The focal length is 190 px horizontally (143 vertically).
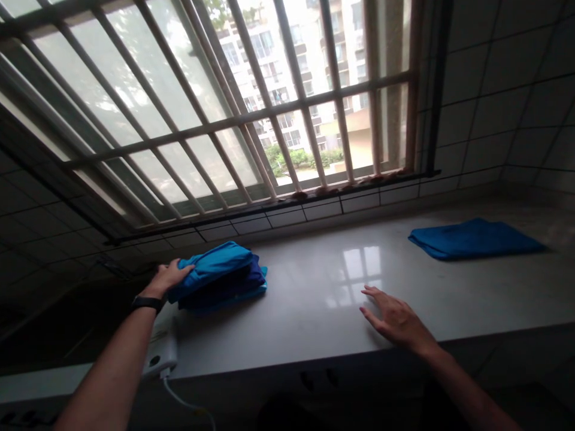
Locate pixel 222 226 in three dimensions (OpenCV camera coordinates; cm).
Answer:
(-27.3, 6.3, 78.3)

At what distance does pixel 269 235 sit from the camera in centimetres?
81.1

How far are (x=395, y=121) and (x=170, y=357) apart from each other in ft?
3.463

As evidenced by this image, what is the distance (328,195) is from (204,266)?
52.1cm

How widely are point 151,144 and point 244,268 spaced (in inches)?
22.15

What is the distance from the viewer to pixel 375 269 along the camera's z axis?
109.8 cm

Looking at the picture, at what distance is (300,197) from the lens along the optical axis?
72.1 cm

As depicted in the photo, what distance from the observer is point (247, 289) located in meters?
0.504

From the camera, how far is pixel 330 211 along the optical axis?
76.2cm

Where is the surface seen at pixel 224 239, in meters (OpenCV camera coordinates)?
(-0.279, 0.141, 0.819)

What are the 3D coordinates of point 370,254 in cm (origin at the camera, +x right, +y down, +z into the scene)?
(44.3, 28.0, 100.4)

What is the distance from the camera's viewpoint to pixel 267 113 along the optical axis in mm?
554

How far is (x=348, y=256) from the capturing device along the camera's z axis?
3.192ft

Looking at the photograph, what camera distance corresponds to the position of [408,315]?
1.106 feet

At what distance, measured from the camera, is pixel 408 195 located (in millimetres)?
743
